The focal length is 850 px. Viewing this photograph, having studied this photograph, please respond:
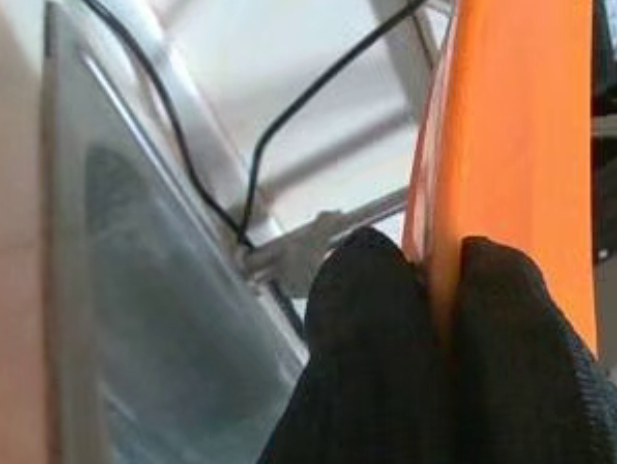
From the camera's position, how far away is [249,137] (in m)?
0.641

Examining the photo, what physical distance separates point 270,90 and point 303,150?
0.215ft

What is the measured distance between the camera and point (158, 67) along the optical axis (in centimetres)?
57.0

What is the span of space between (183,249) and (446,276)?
45.8 centimetres

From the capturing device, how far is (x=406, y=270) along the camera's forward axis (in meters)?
0.086

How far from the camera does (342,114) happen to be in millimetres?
649

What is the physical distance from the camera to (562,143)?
20.9 centimetres

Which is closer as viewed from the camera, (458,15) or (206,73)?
(458,15)

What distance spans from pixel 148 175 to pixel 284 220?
22.0cm

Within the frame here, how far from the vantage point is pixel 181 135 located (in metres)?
0.588

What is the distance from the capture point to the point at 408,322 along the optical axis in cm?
7.6

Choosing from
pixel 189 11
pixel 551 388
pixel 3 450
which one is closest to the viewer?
pixel 551 388

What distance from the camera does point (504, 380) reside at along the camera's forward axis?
0.070 m

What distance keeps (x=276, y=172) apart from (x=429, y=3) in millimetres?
189

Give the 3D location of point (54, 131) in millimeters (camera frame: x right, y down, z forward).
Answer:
(-109, -43, 359)

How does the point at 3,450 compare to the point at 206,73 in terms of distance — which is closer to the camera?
the point at 3,450

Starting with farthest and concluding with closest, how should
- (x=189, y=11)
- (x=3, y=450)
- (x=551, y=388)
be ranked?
1. (x=189, y=11)
2. (x=3, y=450)
3. (x=551, y=388)

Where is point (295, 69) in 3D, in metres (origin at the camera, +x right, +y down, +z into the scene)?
(-0.009, -0.120, 0.610)

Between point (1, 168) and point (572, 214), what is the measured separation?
193 millimetres

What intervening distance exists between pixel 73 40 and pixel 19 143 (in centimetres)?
14.0

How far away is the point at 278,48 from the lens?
1.953 feet

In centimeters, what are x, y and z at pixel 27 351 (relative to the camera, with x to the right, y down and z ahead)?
(-7.8, 3.3, 23.6)
